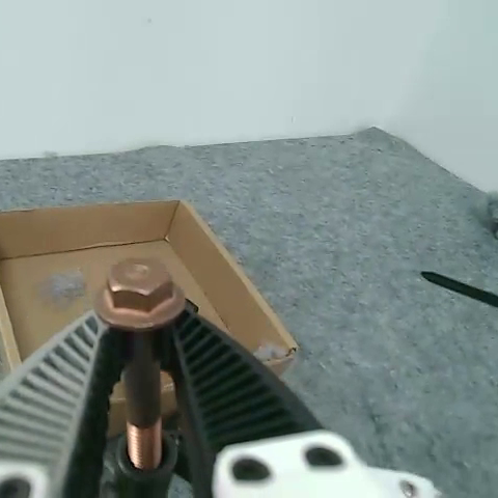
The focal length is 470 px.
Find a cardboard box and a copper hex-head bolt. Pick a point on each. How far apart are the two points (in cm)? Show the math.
Cardboard box: at (29, 246), depth ≈ 32.3 cm
Copper hex-head bolt: at (139, 298), depth ≈ 10.5 cm
Difference in the image plane ≈ 9.6 cm
Depth difference = 32.3 − 10.5 = 21.8 cm
Distance = √(difference in the image plane² + depth difference²) = √(9.6² + 21.8²) = 23.8 cm
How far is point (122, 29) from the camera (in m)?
0.419
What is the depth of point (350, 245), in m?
0.426
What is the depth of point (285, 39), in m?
0.518
